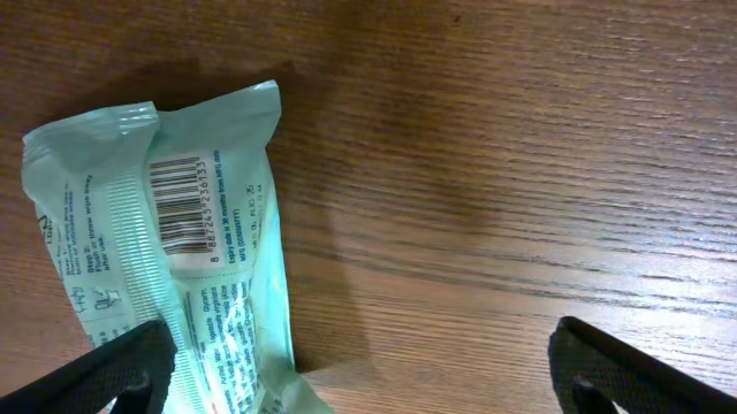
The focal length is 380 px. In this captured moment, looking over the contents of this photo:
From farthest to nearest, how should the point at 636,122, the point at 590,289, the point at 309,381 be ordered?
the point at 309,381
the point at 590,289
the point at 636,122

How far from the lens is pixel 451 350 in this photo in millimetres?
134

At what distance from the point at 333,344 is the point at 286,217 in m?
0.054

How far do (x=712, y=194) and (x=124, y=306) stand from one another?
161 millimetres

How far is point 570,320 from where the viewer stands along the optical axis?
93 millimetres

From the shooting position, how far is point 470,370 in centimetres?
13.7

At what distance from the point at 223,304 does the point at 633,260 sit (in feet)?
0.395

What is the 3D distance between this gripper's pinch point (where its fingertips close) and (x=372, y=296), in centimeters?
3.4

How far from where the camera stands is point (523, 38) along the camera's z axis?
0.091m

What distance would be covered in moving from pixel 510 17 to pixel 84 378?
0.378 feet

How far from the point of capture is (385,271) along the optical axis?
0.124m

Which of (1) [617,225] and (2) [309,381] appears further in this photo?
(2) [309,381]

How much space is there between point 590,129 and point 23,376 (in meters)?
0.257

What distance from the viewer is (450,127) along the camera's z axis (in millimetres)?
102

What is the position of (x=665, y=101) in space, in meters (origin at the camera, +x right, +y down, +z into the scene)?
(0.074, -0.027, 0.093)

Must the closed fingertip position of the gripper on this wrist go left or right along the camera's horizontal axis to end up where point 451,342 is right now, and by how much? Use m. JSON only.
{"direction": "right", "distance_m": 0.030}

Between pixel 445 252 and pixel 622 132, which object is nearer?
pixel 622 132

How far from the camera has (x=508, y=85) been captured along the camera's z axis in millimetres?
96

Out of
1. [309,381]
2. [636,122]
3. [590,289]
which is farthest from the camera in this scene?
[309,381]

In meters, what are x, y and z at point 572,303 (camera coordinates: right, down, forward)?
(0.065, 0.031, 0.119)

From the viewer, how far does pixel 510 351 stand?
13.1cm

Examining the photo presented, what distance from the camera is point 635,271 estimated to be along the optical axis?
0.368 ft

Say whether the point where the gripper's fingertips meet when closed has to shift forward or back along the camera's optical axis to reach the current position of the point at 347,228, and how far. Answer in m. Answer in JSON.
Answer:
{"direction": "forward", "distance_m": 0.024}

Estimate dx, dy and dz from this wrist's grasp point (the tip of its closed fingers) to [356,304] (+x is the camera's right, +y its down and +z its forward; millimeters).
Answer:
(-4, 0, 36)

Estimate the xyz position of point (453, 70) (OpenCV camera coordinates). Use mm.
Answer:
(22, -35, 96)

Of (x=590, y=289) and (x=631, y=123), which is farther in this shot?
(x=590, y=289)
